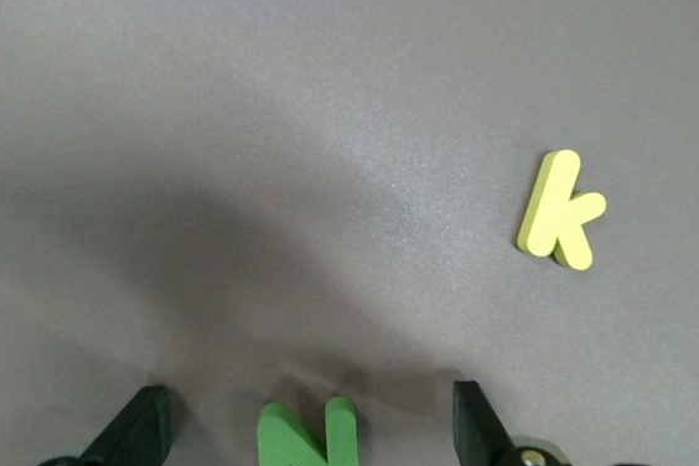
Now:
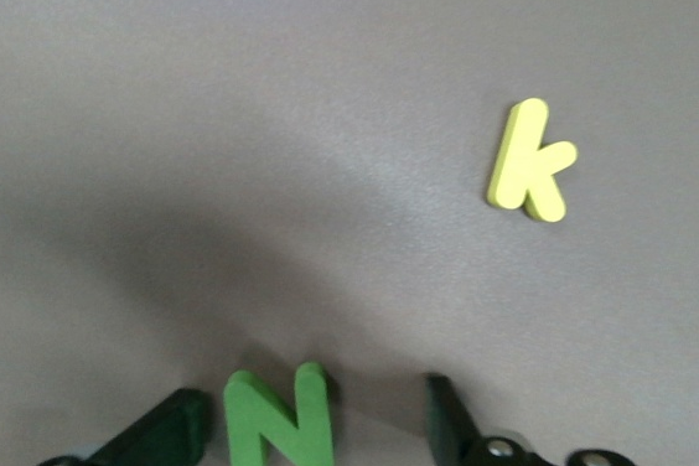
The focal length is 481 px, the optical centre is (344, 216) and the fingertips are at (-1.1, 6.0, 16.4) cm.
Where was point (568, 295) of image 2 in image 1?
[590, 338]
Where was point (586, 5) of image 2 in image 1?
[621, 57]
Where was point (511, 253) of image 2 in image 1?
[537, 296]
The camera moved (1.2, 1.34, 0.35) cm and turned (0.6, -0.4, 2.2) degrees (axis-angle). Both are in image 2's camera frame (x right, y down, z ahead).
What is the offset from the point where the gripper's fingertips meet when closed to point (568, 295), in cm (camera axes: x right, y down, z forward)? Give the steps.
Same point in image 1: (590, 338)
Lens distortion: small
With the camera's turn undone = (590, 338) rotated by (-0.6, 0.4, -2.2) degrees = (600, 334)
Parallax in y = 334 − 295 = 39 px
Pixels from centre = 334 − 216 = 118 px
Depth = (focal length × move down − pixels from centre × move ahead) ÷ parallax = (481 × 1.34 − 118 × 0.35) ÷ 39 = (644.54 − 41.3) ÷ 39 = 603.24 ÷ 39 = 15.5 cm
Right of the camera = (x − centre x) × depth ÷ focal length = (568 − 344) × 15.5 ÷ 481 = 7.2 cm
Down from the camera = (y − centre y) × depth ÷ focal length = (295 − 216) × 15.5 ÷ 481 = 2.5 cm
From the fingertips = (right, down, depth) − fingertips = (7.2, 2.5, 15.5) − (-1.1, 6.0, 16.4) = (8.3, -3.5, -0.9) cm
Between the fingers? no
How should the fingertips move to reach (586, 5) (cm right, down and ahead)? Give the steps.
Same point in image 1: (621, 57)
Lens distortion: small
With the camera's turn undone = (621, 57) rotated by (-0.6, 0.4, -2.2) degrees = (618, 51)
Parallax in y = 51 − 5 = 46 px
Pixels from centre = 51 − 216 = -165 px
Depth = (focal length × move down − pixels from centre × move ahead) ÷ parallax = (481 × 1.34 − (-165) × 0.35) ÷ 46 = (644.54 − (-57.75)) ÷ 46 = 702.29 ÷ 46 = 15.3 cm
Right of the camera = (x − centre x) × depth ÷ focal length = (586 − 344) × 15.3 ÷ 481 = 7.7 cm
Down from the camera = (y − centre y) × depth ÷ focal length = (5 − 216) × 15.3 ÷ 481 = -6.7 cm
From the fingertips = (right, down, depth) − fingertips = (7.7, -6.7, 15.3) − (-1.1, 6.0, 16.4) = (8.8, -12.7, -1.1) cm
Between the fingers? no
